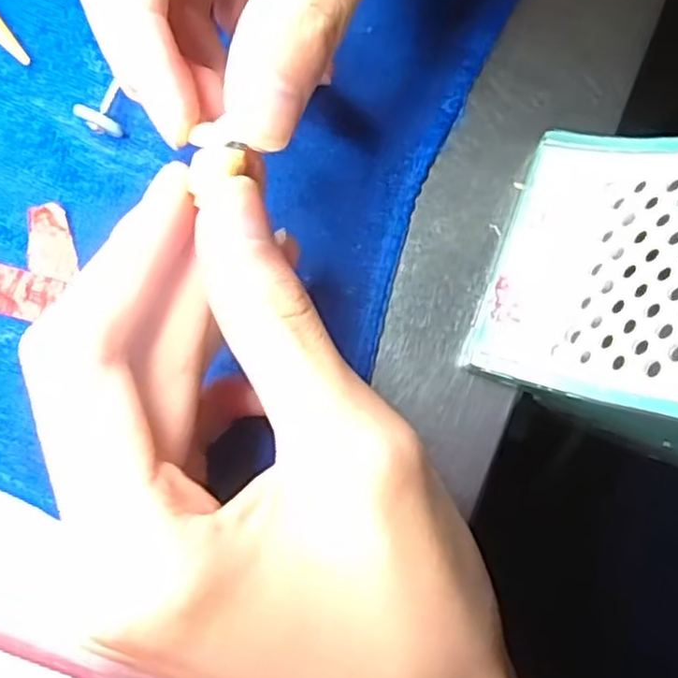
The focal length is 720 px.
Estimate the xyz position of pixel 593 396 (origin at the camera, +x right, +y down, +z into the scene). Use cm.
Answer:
(6.4, 1.4, 18.3)

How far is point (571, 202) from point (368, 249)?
0.196 feet

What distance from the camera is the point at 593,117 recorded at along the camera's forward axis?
22.1 centimetres

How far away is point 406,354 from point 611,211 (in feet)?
0.23

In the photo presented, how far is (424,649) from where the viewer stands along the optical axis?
0.14 m

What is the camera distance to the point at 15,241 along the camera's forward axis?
0.22 metres

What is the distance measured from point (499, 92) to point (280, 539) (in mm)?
154

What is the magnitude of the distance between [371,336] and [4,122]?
132mm

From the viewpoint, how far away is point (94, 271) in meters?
0.14

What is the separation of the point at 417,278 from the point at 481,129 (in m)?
0.05

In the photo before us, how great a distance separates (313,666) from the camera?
13.9 centimetres

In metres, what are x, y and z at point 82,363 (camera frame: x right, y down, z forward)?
(-0.047, 0.004, 0.132)

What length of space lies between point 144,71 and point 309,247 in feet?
0.27

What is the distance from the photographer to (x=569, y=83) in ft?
0.73

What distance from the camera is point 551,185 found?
0.21 meters

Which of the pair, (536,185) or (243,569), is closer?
(243,569)

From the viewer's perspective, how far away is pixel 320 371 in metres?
0.14

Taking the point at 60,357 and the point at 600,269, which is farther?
the point at 600,269

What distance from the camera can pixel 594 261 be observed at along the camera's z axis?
0.20 m

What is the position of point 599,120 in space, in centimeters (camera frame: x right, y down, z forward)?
(8.1, -6.8, 22.1)
